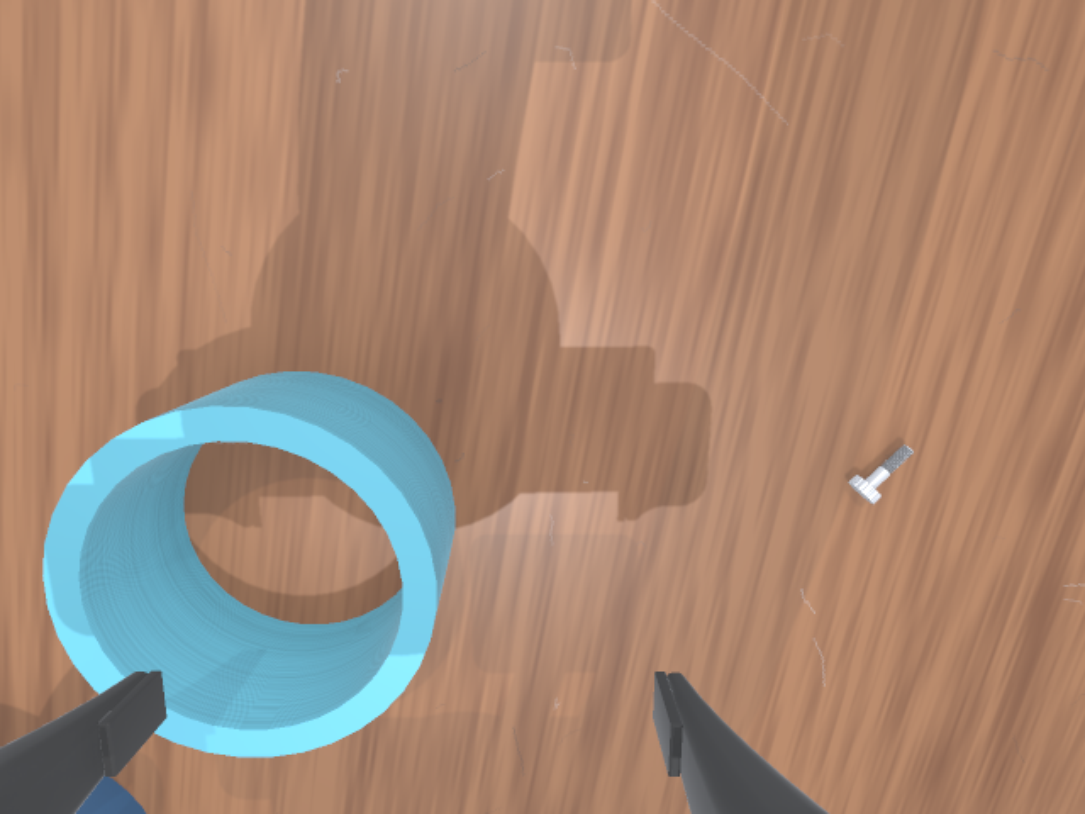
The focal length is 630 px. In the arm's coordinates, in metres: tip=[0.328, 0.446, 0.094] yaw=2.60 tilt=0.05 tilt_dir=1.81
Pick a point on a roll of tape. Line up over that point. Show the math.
Roll of tape: pixel (197, 630)
Where the gripper would land: (423, 641)
Error right in the image ≈ -0.069 m
Error up in the image ≈ -0.013 m
Image right, in the arm's axes = (cos(yaw), sin(yaw)) = (cos(2.60), sin(2.60)) = (-0.857, 0.516)
Image up, in the arm's axes = (-sin(yaw), cos(yaw)) = (-0.516, -0.857)
Move = error right * image right + error up * image up = -0.069 * (-0.857, 0.516) + (-0.013) * (-0.516, -0.857) = (0.066, -0.024) m
Target = tip + move = (0.328, 0.446) + (0.066, -0.024) = (0.394, 0.422) m
Length of the move = sqrt(0.066^2 + (-0.024)^2) = 0.070 m
Lined up already (within 0.02 m)? 0.070 >= 0.02, so no
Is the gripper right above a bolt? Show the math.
Bolt: pixel (880, 475)
Where the gripper would land: (423, 641)
Error right in the image ≈ 0.136 m
Error up in the image ≈ 0.028 m
Image right, in the arm's axes = (cos(yaw), sin(yaw)) = (cos(2.60), sin(2.60)) = (-0.857, 0.516)
Image up, in the arm's axes = (-sin(yaw), cos(yaw)) = (-0.516, -0.857)
Move = error right * image right + error up * image up = 0.136 * (-0.857, 0.516) + 0.028 * (-0.516, -0.857) = (-0.131, 0.046) m
Target = tip + move = (0.328, 0.446) + (-0.131, 0.046) = (0.197, 0.492) m
Length of the move = sqrt((-0.131)^2 + 0.046^2) = 0.139 m
Lined up (within 0.02 m)? 0.139 >= 0.02, so no
